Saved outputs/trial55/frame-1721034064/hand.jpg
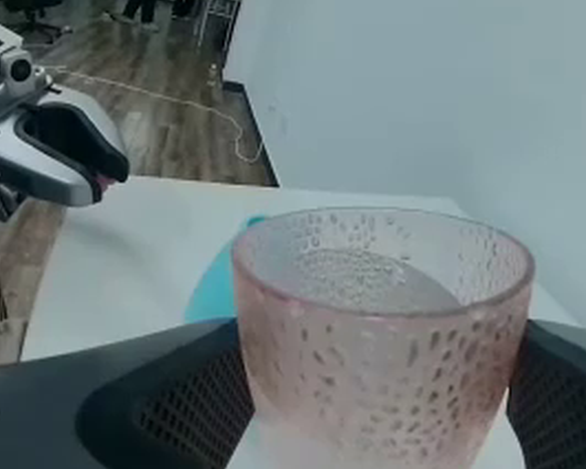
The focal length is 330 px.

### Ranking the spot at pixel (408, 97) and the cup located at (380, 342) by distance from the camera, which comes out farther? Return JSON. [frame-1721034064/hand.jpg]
{"value": "spot at pixel (408, 97)"}

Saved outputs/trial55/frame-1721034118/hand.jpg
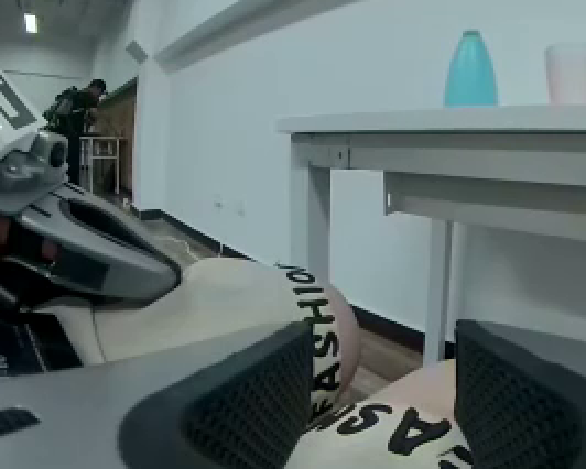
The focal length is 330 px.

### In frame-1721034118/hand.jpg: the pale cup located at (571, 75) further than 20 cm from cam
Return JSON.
{"value": true}

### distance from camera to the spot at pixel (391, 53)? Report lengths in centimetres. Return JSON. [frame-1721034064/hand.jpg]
{"value_cm": 88.7}

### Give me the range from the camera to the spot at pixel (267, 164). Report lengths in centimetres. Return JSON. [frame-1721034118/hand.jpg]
{"value_cm": 175.1}

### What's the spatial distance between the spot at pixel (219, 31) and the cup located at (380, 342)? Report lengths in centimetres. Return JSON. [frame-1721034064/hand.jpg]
{"value_cm": 522.1}

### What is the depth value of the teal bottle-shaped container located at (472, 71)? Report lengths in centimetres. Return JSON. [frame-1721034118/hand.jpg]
{"value_cm": 37.1}

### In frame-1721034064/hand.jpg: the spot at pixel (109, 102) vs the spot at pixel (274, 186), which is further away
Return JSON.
{"value": "spot at pixel (109, 102)"}

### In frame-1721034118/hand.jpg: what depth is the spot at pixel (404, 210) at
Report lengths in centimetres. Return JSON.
{"value_cm": 45.8}

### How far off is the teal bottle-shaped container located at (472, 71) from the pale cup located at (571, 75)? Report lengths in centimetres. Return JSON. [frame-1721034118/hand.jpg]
{"value_cm": 13.6}

